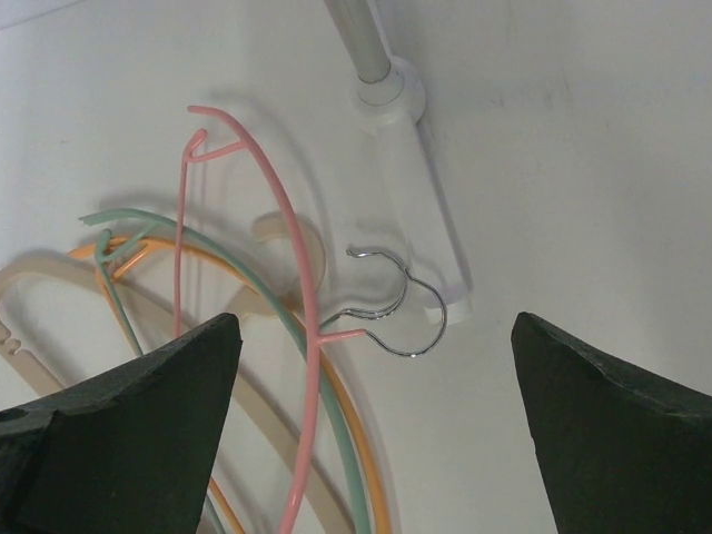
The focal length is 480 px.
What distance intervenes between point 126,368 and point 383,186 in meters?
0.286

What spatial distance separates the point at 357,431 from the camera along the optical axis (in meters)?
0.314

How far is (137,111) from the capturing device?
46.3cm

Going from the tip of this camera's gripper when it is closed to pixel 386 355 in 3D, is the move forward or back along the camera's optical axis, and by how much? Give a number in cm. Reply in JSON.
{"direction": "forward", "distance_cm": 17.9}

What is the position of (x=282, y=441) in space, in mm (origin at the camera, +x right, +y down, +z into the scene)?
(-51, 120, 332)

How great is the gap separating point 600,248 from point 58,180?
0.475 metres

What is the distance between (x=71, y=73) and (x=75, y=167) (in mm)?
115

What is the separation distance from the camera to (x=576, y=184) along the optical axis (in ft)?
1.065

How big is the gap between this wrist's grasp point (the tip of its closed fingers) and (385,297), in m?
0.192

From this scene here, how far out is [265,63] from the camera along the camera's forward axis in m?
0.435

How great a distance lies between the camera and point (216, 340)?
0.128 metres

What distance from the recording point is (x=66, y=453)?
68 millimetres

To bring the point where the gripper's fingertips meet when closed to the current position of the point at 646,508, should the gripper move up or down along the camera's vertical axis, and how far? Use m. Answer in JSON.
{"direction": "down", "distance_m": 0.022}

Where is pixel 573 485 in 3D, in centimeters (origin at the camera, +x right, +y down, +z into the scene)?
(4.8, 4.8, 10.2)

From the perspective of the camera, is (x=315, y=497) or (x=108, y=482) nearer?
(x=108, y=482)

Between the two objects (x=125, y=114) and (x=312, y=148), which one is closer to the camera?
(x=312, y=148)

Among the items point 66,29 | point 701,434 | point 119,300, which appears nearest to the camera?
point 701,434

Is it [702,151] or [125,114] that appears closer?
[702,151]

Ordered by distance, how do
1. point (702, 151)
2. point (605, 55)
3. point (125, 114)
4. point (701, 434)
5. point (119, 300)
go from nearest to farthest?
point (701, 434) < point (702, 151) < point (605, 55) < point (119, 300) < point (125, 114)

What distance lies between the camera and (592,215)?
1.036 feet

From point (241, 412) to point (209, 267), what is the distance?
4.62 inches

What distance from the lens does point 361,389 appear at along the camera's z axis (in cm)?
32.7

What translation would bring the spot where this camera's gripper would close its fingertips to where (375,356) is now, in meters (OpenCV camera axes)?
(0.007, 0.045, 0.182)

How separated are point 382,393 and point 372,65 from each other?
0.735 ft

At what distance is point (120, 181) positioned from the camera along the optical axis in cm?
44.3

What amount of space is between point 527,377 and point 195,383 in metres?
0.088

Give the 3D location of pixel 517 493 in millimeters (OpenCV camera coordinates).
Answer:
(98, 137, 283)
